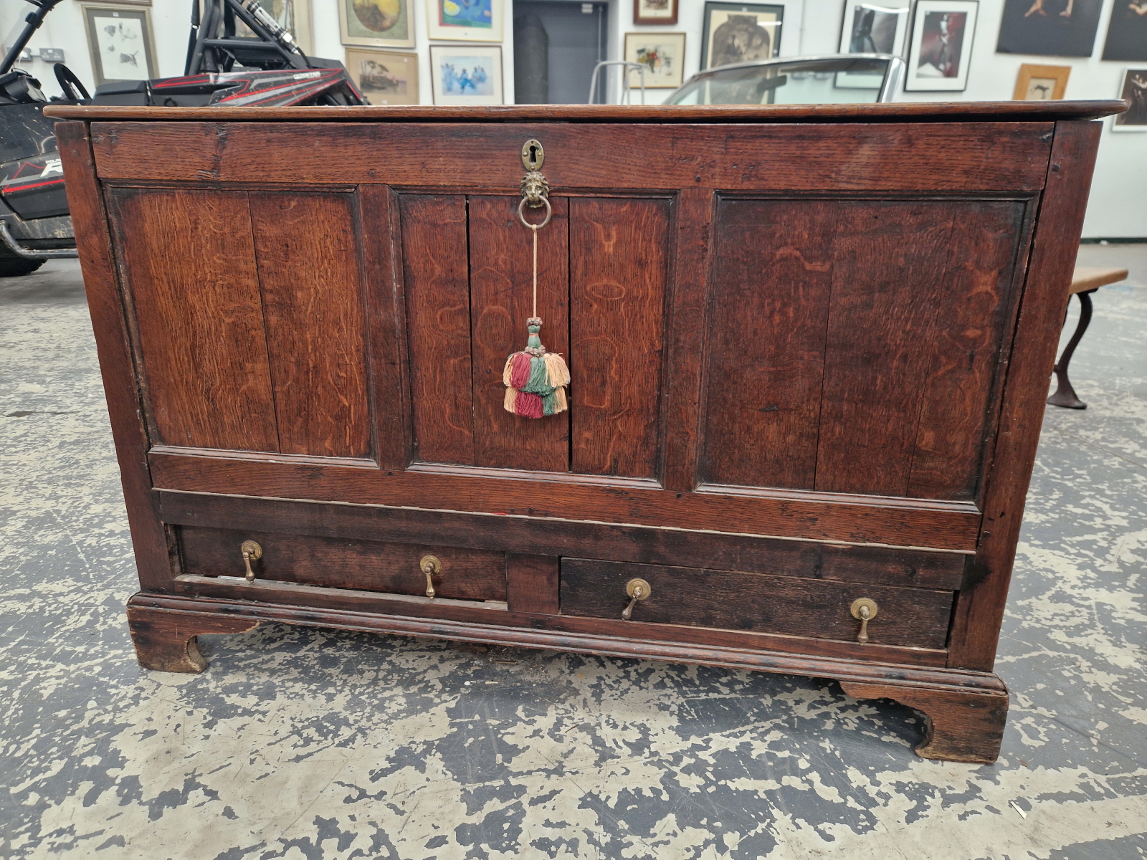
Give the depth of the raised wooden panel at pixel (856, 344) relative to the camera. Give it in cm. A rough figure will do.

110 cm.

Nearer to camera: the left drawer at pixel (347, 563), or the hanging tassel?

The hanging tassel.

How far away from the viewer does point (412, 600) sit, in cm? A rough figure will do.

129 cm.

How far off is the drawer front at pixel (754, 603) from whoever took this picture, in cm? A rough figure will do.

121 cm.

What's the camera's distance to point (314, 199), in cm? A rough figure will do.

115 cm.

